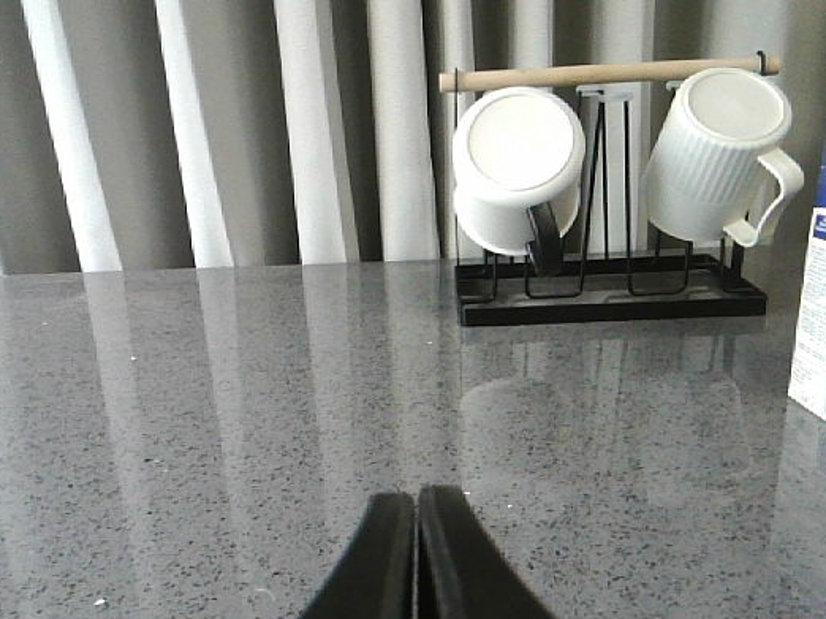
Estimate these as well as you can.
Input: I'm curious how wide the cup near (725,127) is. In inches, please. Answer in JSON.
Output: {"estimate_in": 3.8}
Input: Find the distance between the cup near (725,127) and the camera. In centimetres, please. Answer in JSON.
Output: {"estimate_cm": 49.9}
